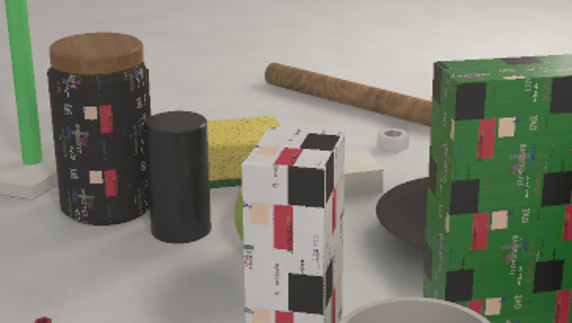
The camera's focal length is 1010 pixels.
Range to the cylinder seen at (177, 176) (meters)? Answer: 0.736 meters
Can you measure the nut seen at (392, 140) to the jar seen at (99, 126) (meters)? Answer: 0.287 meters
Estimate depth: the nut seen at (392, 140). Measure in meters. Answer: 0.916 meters
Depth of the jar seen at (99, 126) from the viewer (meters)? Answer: 0.750 meters
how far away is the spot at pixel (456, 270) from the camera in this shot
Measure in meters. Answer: 0.576 meters
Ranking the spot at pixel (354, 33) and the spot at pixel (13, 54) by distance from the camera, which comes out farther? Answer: The spot at pixel (354, 33)
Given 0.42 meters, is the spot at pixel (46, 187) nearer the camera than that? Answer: No
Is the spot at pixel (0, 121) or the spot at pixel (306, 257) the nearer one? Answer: The spot at pixel (306, 257)
